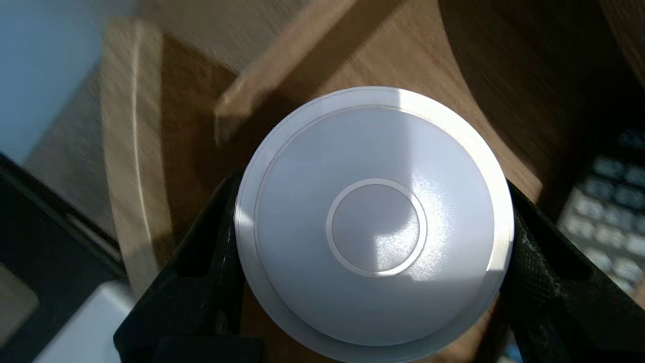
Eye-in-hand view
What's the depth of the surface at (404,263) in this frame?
7.7 cm
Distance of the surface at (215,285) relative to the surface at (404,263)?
4.3 cm
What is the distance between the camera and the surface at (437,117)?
8.0 cm
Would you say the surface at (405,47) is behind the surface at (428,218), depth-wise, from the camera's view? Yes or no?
yes
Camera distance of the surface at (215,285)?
6.8 cm
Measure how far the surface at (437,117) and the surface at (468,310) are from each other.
4.8 cm
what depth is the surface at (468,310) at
7.9 cm
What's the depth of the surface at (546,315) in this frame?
6.8 cm
